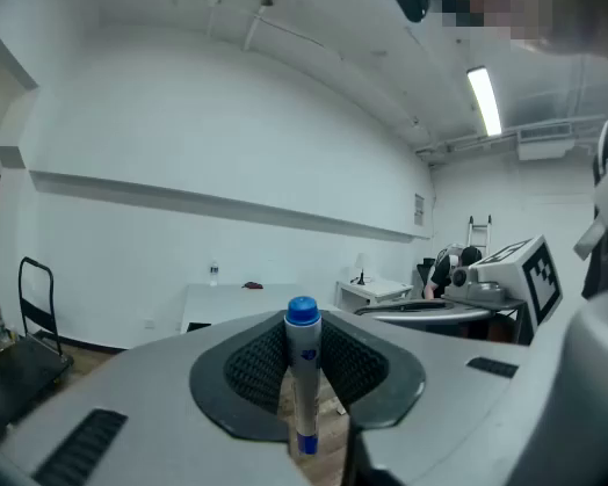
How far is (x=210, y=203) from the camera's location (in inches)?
44.99

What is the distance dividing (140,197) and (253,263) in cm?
95.9

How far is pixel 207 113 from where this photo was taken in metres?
0.928

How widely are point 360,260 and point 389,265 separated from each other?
2.773 feet

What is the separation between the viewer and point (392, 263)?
236.0 centimetres

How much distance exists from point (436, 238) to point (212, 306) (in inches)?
139.91

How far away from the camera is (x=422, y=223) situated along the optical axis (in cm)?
264.3

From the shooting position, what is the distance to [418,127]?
5.540ft

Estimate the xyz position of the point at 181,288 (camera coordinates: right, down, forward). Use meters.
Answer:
(-0.891, 0.348, 1.117)

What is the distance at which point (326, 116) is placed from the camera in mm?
1447

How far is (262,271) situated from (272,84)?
1.610 metres

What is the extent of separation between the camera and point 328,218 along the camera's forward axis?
157.7 cm

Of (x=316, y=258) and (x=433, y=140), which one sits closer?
(x=316, y=258)

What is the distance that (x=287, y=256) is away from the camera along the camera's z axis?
4.963ft

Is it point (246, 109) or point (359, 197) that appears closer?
point (246, 109)

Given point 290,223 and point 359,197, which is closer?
point 290,223

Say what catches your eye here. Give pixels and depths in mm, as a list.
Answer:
- blue cap [303, 310]: 92 mm

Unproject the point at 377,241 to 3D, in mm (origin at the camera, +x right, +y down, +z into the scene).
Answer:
(927, -6, 2125)
